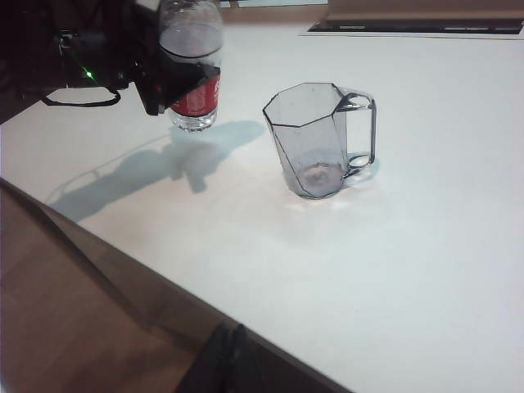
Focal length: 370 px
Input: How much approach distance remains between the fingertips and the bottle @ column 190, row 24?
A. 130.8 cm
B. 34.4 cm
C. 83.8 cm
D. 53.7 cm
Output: B.
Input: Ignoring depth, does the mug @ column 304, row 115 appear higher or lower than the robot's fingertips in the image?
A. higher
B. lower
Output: A.
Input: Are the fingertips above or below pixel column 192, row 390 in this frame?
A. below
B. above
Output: B.
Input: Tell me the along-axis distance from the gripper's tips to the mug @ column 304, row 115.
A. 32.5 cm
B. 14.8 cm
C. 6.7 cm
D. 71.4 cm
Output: A.
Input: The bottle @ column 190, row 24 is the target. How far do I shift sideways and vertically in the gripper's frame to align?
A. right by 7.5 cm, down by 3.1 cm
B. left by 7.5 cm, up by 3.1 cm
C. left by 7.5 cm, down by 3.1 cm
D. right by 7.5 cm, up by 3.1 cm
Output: B.
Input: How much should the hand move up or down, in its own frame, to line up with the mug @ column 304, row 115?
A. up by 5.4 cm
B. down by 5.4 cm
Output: B.
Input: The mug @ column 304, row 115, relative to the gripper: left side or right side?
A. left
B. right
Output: B.
